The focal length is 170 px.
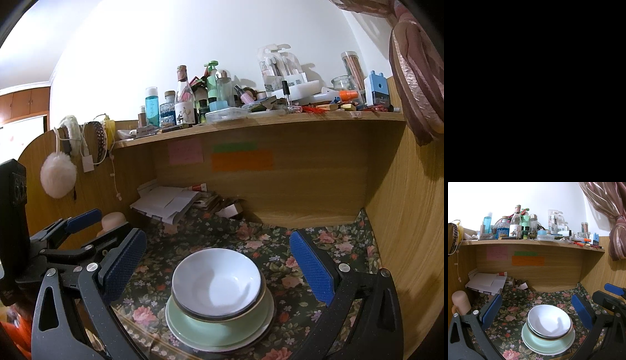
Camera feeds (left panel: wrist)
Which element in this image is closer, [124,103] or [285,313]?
[285,313]

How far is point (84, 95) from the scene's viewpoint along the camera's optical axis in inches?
30.96

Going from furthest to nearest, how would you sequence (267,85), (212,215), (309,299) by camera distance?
(212,215) > (267,85) > (309,299)

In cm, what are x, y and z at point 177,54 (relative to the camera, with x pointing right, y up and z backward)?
(-15.9, 50.8, -51.8)

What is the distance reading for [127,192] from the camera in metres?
0.55

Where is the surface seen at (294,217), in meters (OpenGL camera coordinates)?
(0.254, -0.114, -0.521)

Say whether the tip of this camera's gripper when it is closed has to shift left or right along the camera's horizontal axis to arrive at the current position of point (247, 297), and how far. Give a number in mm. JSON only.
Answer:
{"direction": "right", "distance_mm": 47}

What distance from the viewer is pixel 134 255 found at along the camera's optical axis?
0.279 feet

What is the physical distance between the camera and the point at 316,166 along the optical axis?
1.473ft

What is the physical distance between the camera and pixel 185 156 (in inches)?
24.29

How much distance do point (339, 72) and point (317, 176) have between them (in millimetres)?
344

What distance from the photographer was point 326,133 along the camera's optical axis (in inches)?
16.03

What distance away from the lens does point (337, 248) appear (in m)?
0.37

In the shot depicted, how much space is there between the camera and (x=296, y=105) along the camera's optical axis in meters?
0.27

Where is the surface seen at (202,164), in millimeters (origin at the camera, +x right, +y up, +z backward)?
(-53, 68, -600)

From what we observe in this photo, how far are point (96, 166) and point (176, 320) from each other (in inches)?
18.19

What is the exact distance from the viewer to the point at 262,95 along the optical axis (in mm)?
399

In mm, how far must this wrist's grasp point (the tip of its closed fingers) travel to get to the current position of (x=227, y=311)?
188

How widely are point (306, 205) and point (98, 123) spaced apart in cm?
69.2

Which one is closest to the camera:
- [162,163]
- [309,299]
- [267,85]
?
[309,299]

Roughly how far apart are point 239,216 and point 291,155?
0.25 m

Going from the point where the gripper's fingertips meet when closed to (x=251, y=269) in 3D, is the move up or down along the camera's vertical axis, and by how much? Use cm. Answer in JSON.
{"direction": "down", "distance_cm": 11.4}

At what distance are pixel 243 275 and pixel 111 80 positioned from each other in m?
1.07

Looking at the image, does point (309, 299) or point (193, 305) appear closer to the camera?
point (193, 305)

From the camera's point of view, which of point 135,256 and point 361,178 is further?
point 361,178

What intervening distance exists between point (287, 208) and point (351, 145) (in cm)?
29.0

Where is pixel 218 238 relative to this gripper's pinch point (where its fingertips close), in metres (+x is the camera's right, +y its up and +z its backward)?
(-0.001, -0.139, -0.403)
